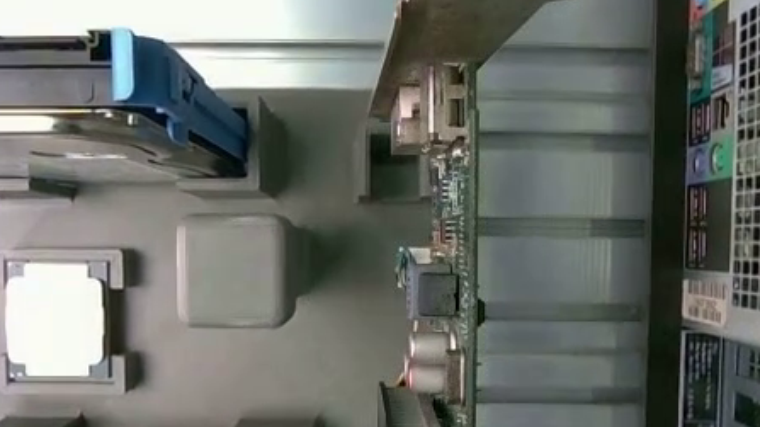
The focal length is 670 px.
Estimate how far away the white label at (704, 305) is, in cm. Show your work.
True size ≈ 1.9 cm
Edge pixels: (703, 323), (707, 279)
Apparent size = √((707 - 703)² + (323 - 279)²) = 44 px
Distance from the camera = focal length × true size / apparent size = 670 × 1.9 / 44 = 28.9 cm
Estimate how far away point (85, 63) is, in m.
0.157
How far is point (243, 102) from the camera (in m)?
0.268
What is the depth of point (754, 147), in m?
0.243
